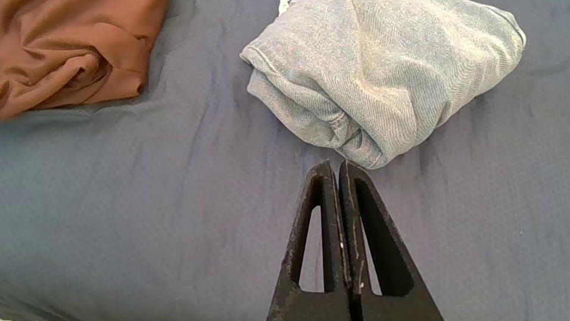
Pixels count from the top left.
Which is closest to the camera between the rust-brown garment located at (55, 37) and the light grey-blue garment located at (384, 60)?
light grey-blue garment
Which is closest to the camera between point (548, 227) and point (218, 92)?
point (548, 227)
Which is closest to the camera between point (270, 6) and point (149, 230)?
point (149, 230)
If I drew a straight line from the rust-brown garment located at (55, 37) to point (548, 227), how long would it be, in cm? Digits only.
53.3
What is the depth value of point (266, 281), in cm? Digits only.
33.5
